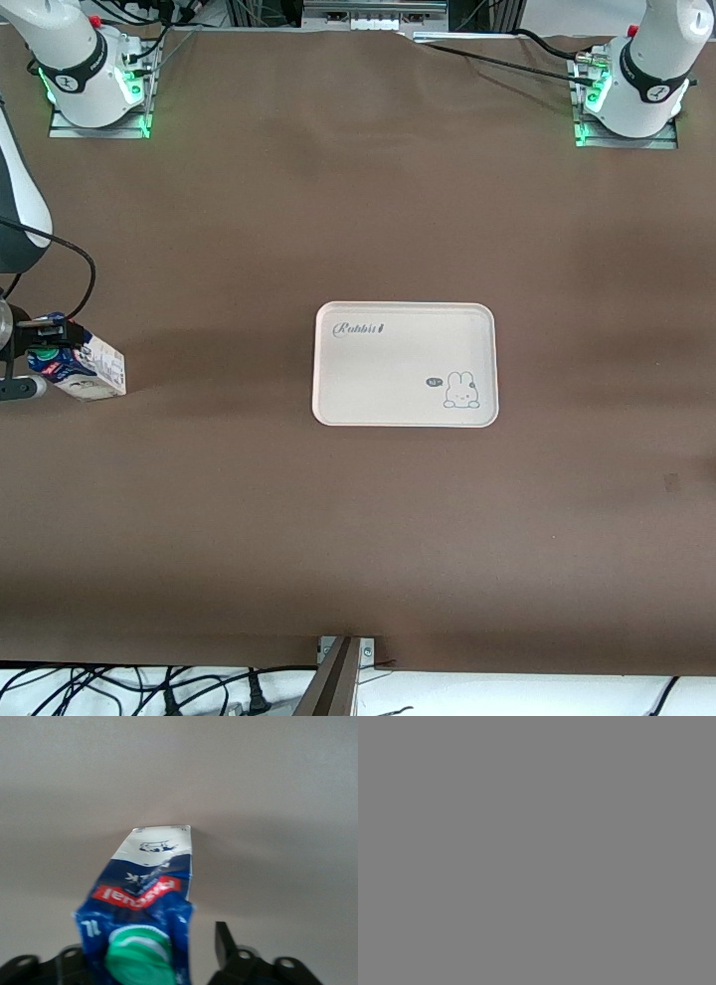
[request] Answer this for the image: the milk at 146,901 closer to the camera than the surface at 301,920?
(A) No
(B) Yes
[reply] (B) Yes
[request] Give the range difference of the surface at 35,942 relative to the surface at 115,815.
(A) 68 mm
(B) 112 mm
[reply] (A) 68 mm
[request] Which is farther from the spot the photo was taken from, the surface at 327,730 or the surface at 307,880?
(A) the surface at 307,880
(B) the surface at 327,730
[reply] (A) the surface at 307,880
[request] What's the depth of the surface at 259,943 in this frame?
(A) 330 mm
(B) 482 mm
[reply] (A) 330 mm
